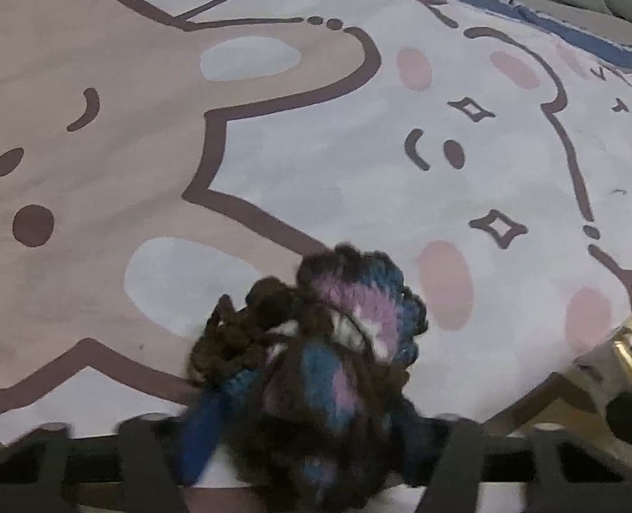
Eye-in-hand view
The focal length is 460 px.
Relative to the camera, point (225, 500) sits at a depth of 15cm.
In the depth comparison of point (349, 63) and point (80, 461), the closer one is point (80, 461).
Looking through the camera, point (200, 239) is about 21cm away.
